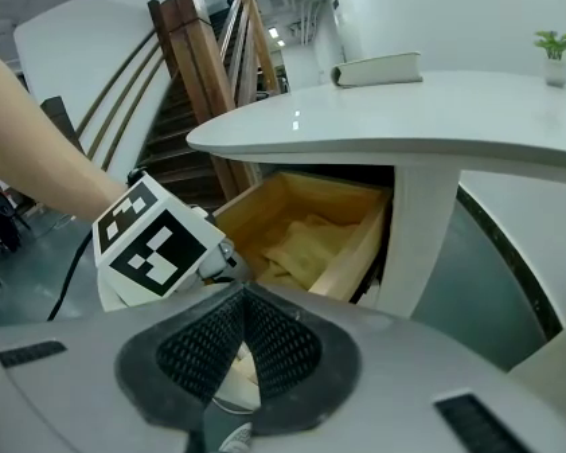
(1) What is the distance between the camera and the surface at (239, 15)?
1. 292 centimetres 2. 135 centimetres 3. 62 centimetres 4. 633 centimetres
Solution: 2.
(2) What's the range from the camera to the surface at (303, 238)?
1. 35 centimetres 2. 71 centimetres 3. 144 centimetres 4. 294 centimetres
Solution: 1.
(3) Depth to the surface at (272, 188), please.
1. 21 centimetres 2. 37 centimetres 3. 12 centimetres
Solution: 2.
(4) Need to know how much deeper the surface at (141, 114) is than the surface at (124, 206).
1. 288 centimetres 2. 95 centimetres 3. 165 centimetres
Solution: 3.
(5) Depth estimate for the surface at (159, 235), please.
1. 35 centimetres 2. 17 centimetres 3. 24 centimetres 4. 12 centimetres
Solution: 4.
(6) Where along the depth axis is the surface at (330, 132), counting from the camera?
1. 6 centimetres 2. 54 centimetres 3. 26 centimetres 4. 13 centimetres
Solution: 4.
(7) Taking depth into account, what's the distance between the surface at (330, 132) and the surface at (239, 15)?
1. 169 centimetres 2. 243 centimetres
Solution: 2.
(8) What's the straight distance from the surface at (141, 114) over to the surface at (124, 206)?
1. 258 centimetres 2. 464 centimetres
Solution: 1.
